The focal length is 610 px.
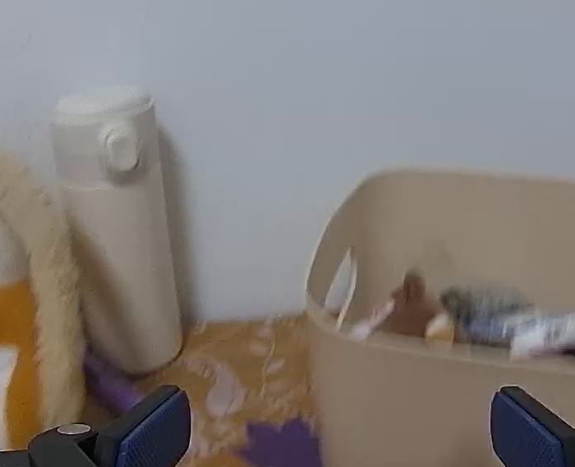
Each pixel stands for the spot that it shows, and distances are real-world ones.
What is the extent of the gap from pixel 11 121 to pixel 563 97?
0.393 metres

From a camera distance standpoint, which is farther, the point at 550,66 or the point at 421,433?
the point at 550,66

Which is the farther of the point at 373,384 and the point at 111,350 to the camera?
the point at 111,350

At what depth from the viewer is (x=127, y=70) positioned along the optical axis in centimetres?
37.9

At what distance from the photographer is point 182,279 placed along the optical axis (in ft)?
1.455

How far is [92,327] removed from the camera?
0.380 m

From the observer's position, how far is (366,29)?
38.3cm

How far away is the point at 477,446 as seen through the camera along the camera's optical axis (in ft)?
0.755

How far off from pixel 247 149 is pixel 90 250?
12.6 centimetres

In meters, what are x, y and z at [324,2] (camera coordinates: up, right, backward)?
(0.148, 0.022, -0.374)

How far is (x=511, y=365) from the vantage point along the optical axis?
8.03 inches

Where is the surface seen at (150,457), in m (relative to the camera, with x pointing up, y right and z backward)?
(-0.045, -0.028, -0.116)

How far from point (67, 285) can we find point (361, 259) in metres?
0.183

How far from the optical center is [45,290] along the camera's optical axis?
0.893 ft

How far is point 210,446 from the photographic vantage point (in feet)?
1.093

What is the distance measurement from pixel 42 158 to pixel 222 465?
0.756ft

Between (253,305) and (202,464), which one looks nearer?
(202,464)

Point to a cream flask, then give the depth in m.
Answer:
(118, 238), 0.350 m
